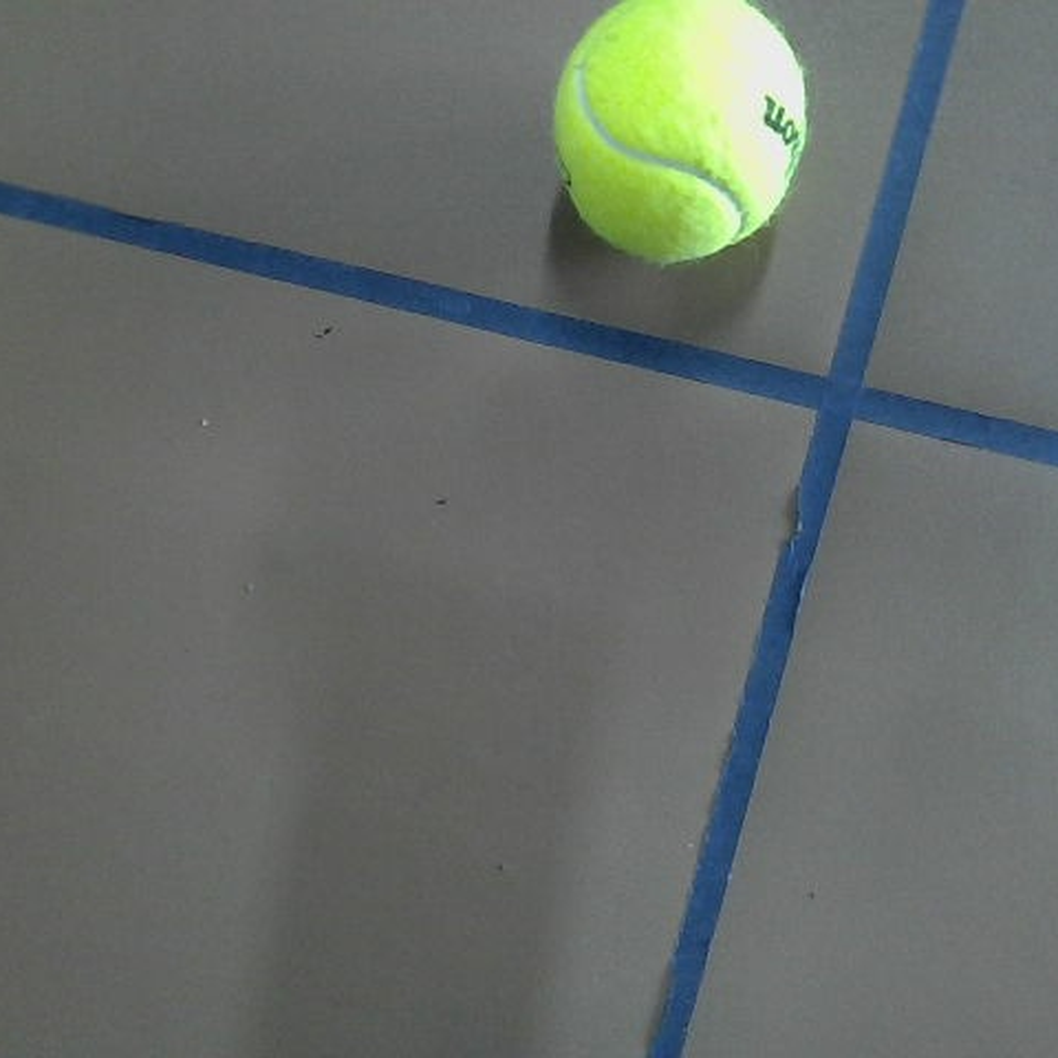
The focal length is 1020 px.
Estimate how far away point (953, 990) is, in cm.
30.3
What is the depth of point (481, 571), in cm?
31.7
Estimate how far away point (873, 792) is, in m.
0.30
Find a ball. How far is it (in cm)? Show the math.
Location: (679, 98)
Endpoints: (554, 132), (805, 132)
Span in pixels = 805 − 554 = 251 px
True span ≈ 6.4 cm
Depth = focal length × true span / span in pixels = 1020 × 6.4 / 251 = 26.0 cm
